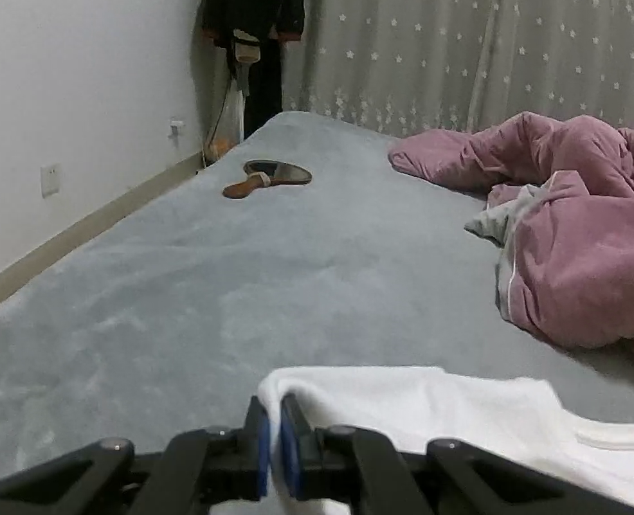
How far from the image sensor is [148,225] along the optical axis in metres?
0.564

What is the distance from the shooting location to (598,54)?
2008mm

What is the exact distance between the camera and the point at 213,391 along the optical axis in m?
0.329

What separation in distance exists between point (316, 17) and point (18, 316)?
223.3 cm

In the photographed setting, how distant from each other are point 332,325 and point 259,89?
6.907ft

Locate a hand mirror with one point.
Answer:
(268,175)

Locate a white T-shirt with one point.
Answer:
[513, 431]

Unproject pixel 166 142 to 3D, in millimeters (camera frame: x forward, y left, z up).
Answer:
(2026, 663, 525)

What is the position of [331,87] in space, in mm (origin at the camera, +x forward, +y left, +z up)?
(2307, -82, 857)

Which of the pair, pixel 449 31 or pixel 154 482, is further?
pixel 449 31

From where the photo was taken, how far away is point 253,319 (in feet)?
1.396

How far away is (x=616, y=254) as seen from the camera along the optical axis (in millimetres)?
447

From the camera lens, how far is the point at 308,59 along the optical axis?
2.284 meters

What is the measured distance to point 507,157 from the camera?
91.1 centimetres

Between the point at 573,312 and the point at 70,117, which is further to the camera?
the point at 70,117

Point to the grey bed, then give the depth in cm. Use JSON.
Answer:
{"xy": [164, 303], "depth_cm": 41.5}

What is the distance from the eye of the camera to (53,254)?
4.289ft

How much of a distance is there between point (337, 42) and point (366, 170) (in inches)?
56.60

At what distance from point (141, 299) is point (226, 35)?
2.003 metres

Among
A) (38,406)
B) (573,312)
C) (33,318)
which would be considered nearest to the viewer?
(38,406)
